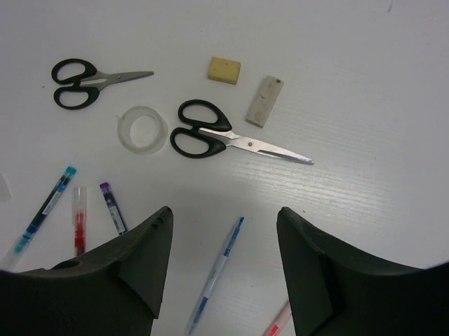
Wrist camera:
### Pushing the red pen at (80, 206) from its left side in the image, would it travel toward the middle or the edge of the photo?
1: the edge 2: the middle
2

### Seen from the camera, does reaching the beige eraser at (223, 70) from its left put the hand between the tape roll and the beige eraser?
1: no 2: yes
2

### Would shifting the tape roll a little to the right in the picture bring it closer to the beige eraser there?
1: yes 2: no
1

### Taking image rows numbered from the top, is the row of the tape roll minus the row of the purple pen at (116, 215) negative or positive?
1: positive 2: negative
2

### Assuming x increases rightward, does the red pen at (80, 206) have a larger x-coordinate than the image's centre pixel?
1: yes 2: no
2

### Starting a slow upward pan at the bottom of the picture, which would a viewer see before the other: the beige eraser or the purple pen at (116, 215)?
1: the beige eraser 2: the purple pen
2

